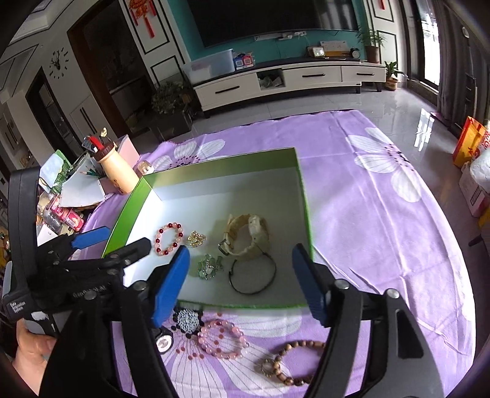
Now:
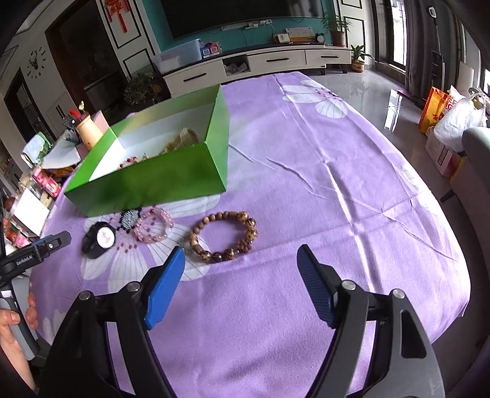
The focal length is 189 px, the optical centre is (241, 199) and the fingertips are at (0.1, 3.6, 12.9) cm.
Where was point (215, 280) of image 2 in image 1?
out of view
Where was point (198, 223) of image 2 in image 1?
[280, 350]
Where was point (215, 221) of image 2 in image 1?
[297, 347]
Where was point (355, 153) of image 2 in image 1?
[427, 259]
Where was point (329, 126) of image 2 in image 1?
[407, 217]
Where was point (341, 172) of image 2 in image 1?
[416, 289]
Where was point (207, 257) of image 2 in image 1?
[289, 383]
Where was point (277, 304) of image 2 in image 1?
out of view
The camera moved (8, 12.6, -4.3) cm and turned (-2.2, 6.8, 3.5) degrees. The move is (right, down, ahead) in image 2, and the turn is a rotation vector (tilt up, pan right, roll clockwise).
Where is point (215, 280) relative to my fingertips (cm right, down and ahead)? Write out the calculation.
Same point in image 1: out of view, so can't triangulate
Depth ≈ 16.4 cm
Right of the camera ≈ -2.5 cm
Down from the camera ≈ 7.6 cm
Offset = (right, down, depth) - fingertips = (-2.5, 7.6, 16.4) - (0.1, 3.6, 12.9) = (-2.6, 4.0, 3.5) cm
Would the fingertips close on that exact spot? no
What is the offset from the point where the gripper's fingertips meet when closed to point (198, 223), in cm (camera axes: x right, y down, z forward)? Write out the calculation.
Same point in image 1: (280, 350)
Lens distortion: too large to triangulate
Depth ≈ 20.0 cm
Right of the camera ≈ -4.7 cm
Down from the camera ≈ 2.6 cm
Offset = (right, down, depth) - fingertips = (-4.7, 2.6, 20.0) - (0.1, 3.6, 12.9) = (-4.8, -1.0, 7.1) cm
Would the fingertips close on that exact spot? no
